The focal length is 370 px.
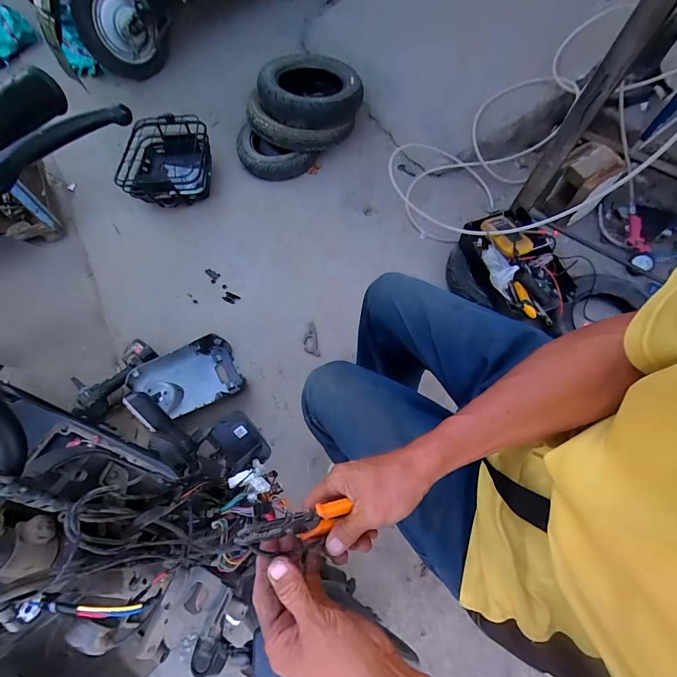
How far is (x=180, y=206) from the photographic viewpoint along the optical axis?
1.294m

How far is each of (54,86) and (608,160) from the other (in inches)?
53.67

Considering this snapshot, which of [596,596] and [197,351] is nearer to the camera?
[596,596]

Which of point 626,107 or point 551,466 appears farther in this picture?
point 626,107

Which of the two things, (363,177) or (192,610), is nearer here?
(192,610)

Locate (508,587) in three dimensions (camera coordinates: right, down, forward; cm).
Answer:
(18.7, 27.4, 40.2)

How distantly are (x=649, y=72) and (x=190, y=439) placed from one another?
5.972ft

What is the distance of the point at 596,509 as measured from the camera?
274 mm

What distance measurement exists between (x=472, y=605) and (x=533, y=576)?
8.9cm

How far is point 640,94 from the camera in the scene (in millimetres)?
1234

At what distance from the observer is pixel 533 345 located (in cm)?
53.5

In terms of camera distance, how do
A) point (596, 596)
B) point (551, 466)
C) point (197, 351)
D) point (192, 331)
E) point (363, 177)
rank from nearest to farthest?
point (596, 596) → point (551, 466) → point (197, 351) → point (192, 331) → point (363, 177)

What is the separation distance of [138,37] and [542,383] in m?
1.755

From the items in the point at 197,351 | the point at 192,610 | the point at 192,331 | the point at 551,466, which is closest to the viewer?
the point at 551,466

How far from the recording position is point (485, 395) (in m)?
0.379

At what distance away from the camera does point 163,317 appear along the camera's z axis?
119.0 cm

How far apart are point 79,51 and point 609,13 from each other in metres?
1.932

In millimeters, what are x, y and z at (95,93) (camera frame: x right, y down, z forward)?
(-926, -931, 1390)

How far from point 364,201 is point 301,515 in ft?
4.349

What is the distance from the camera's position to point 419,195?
1338mm

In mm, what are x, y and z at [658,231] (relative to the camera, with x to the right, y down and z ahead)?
(1070, -356, 1221)

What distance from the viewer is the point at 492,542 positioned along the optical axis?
1.407 ft

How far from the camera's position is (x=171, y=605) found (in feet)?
1.438
